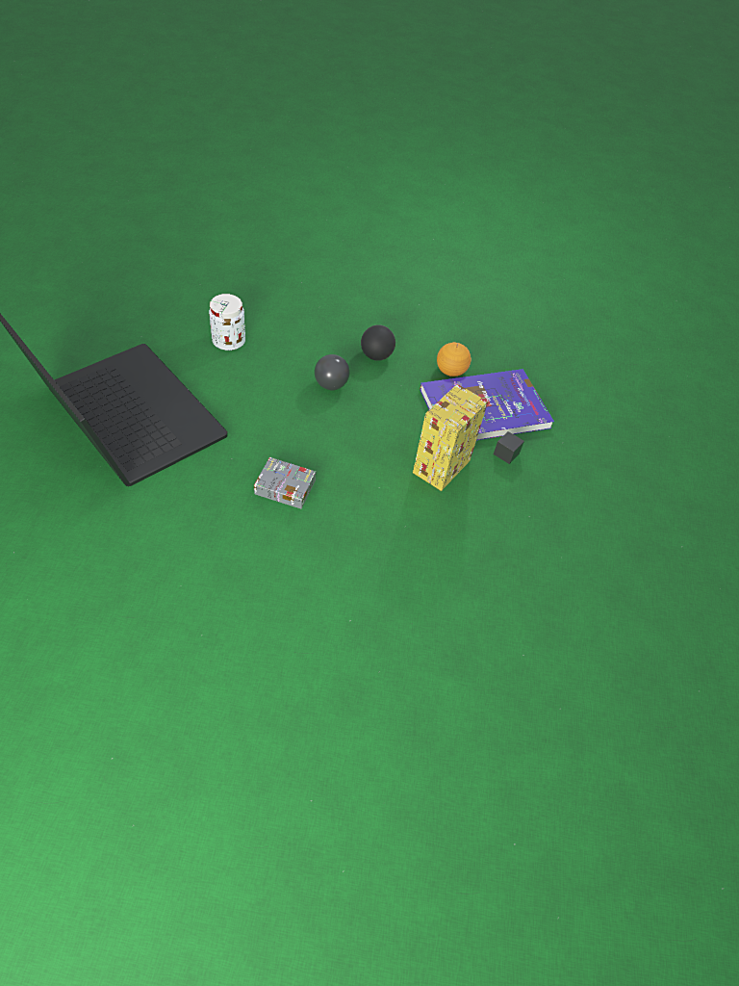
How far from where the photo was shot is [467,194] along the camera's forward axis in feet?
6.551

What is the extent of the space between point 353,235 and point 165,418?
0.769 m

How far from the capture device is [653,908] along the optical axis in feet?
3.056

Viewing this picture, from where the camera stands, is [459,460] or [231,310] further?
[231,310]

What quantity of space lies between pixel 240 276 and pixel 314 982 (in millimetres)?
1382

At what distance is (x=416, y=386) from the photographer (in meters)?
1.498

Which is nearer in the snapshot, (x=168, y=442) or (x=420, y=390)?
(x=168, y=442)

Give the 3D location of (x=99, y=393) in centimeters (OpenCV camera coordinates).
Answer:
(-52.2, -19.3, 138.7)

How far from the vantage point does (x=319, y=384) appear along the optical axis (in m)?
1.443

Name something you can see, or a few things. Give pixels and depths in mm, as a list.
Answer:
- book [504, 400]: 1467 mm
- laptop [132, 410]: 1367 mm

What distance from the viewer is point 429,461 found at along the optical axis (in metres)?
1.299

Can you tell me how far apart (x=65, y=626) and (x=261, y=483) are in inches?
15.37

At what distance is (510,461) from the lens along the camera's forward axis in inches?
54.36

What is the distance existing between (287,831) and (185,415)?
2.531ft

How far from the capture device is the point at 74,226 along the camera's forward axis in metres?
1.735

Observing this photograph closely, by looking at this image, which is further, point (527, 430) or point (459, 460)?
point (527, 430)

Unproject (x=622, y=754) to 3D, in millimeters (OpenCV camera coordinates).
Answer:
(371, 384, 1054)

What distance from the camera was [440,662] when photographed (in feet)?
3.665
